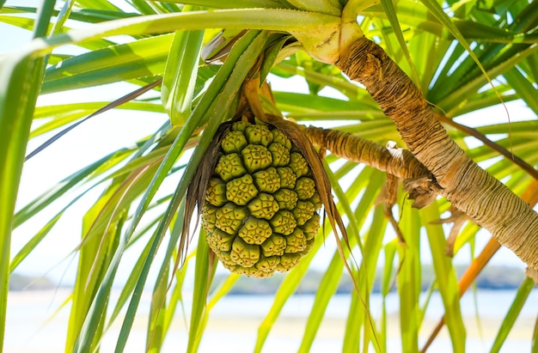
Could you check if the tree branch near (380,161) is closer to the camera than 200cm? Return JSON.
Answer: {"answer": true}
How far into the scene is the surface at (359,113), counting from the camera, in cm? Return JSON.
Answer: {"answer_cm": 146.8}
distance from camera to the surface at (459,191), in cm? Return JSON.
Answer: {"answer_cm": 110.5}
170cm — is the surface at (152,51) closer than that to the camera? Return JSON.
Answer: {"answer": true}
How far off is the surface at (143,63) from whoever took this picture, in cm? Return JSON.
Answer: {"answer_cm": 104.4}
